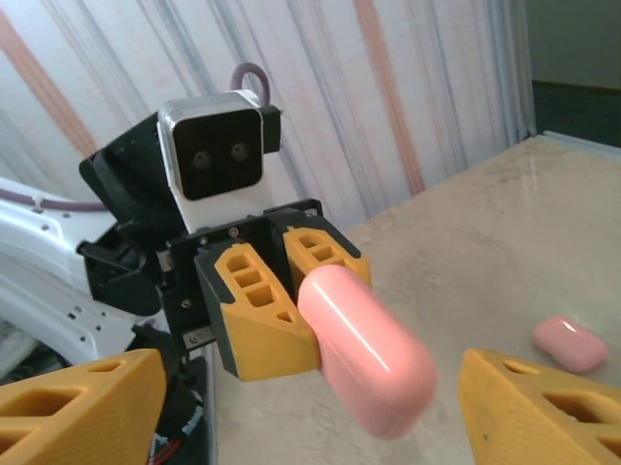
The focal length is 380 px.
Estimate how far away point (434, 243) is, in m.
0.608
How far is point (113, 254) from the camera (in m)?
0.291
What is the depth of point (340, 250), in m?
0.175
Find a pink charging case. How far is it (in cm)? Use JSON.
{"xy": [378, 368], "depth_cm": 11.3}
